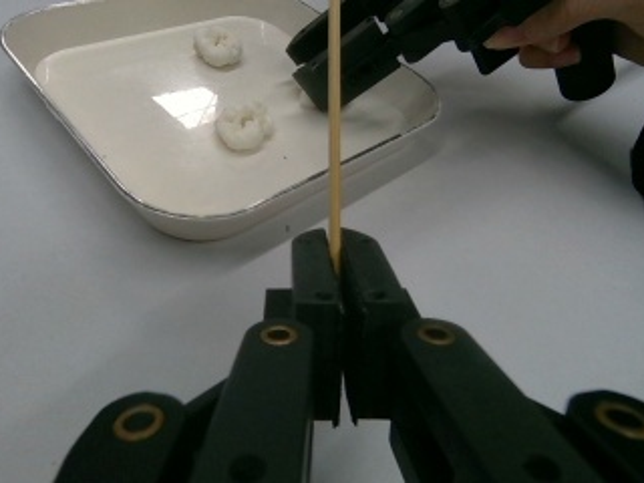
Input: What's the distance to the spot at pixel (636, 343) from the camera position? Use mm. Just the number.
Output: 156
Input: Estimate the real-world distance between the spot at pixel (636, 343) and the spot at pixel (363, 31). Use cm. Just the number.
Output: 14.9
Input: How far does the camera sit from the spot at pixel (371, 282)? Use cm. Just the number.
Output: 7.8
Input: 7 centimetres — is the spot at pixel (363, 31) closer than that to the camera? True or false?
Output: False.
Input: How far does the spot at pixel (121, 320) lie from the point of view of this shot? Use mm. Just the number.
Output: 120
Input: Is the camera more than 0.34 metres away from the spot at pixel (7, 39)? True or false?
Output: False.
